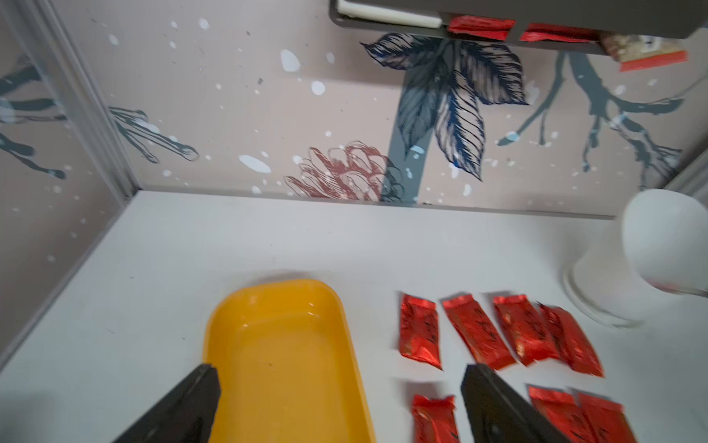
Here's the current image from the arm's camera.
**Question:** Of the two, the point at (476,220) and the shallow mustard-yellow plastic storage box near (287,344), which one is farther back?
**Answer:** The point at (476,220) is the farther one.

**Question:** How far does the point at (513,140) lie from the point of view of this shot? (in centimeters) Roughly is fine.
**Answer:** 57 cm, roughly.

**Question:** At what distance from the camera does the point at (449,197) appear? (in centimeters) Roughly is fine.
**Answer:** Close to 64 cm.

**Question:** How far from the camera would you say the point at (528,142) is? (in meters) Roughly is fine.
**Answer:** The point at (528,142) sits about 0.57 m away.

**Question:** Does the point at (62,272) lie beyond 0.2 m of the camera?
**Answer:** Yes.

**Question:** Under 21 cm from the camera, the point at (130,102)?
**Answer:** No.

